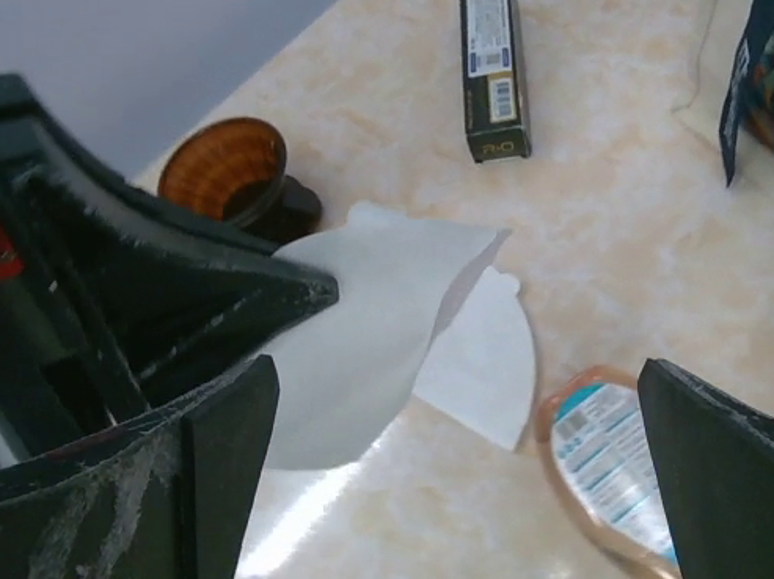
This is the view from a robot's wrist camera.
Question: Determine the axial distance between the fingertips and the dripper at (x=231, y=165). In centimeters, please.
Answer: Looks like 32.2 cm.

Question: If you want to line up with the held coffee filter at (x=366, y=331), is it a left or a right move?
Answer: Left, that's it.

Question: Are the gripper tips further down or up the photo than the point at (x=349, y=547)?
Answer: In the photo, the gripper tips appear further up.

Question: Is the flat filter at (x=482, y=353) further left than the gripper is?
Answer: no

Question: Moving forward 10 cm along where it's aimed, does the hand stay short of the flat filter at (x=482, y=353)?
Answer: yes

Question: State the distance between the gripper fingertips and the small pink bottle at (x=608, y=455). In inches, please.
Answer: Looks like 8.9 in.

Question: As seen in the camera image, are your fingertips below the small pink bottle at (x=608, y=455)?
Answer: No.

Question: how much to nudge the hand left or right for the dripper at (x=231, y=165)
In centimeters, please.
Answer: Looks like 19.5 cm left.

